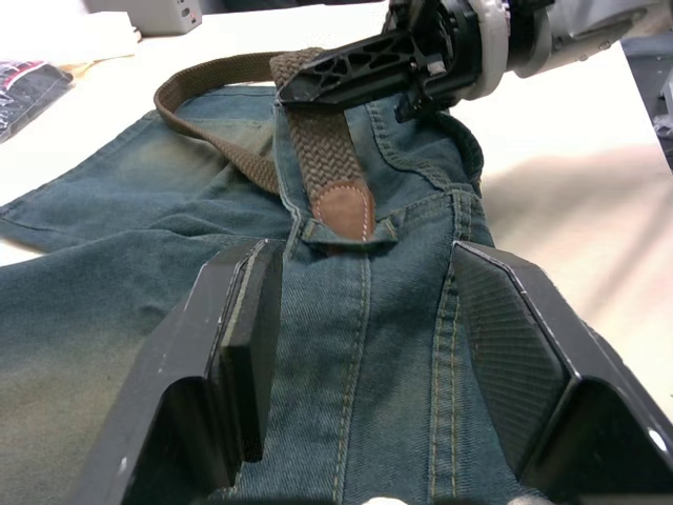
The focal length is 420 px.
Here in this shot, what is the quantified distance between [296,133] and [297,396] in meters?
0.141

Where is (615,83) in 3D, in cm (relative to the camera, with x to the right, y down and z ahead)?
(26.8, -15.8, 38.6)

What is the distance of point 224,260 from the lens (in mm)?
77

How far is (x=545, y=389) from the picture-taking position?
2.38 inches

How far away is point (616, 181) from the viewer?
0.277m

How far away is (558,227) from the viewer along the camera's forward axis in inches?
9.94

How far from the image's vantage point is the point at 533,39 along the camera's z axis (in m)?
0.215

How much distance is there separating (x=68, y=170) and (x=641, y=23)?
41.3 cm

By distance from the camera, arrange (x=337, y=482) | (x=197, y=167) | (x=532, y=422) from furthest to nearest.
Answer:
1. (x=197, y=167)
2. (x=337, y=482)
3. (x=532, y=422)

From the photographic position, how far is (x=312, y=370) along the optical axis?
0.169 m

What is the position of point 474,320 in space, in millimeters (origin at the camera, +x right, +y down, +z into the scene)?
(30, 15, 88)

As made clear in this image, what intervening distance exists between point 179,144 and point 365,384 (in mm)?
279

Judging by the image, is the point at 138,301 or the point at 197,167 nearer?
the point at 138,301

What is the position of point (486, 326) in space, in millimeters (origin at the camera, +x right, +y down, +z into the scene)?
(30, 15, 81)

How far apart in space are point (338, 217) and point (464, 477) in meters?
0.131

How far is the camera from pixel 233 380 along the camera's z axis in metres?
0.062

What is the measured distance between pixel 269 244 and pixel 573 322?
0.056 meters

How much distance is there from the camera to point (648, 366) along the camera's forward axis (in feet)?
0.581

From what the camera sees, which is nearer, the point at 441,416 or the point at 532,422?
the point at 532,422

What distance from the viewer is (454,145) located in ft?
0.815

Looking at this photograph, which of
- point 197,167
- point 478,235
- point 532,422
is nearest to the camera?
point 532,422

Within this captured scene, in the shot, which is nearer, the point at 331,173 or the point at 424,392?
the point at 424,392

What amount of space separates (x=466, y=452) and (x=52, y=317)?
8.54 inches
